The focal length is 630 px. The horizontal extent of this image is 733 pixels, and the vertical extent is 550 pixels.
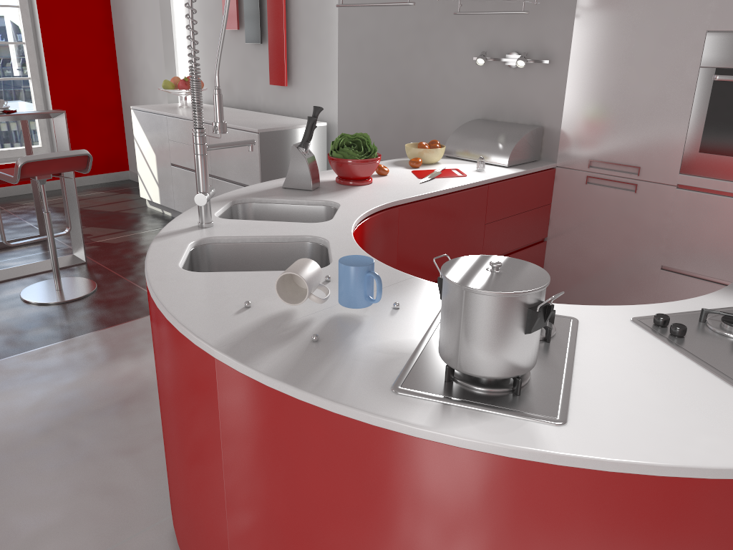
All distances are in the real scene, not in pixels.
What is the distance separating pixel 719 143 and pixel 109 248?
3.87 metres

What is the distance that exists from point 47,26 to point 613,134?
206 inches

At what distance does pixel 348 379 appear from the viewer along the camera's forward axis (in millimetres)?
1155

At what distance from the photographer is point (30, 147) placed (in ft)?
14.7

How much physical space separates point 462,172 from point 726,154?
1.11 metres

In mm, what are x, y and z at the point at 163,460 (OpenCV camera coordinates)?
(-743, 678, 2325)

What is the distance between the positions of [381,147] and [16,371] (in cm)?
242

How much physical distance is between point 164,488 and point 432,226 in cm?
142

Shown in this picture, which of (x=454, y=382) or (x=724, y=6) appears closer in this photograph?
(x=454, y=382)

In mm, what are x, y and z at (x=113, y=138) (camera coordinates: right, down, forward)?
(-2601, -1402, 6526)

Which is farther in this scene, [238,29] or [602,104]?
[238,29]

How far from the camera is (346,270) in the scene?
1.38 m

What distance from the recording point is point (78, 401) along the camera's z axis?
106 inches

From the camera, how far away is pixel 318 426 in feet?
3.67

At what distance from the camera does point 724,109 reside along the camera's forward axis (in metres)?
2.66

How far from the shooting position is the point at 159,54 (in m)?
5.74

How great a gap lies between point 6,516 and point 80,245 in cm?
253

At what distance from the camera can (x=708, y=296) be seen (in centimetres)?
157

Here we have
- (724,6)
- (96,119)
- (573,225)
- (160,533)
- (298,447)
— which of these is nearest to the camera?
(298,447)

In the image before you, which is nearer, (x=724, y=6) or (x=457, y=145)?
(x=724, y=6)

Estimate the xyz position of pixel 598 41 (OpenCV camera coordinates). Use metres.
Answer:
(1.08, -1.09, 2.96)

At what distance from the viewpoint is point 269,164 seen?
4330 mm

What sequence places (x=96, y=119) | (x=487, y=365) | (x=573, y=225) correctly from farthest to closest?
(x=96, y=119)
(x=573, y=225)
(x=487, y=365)
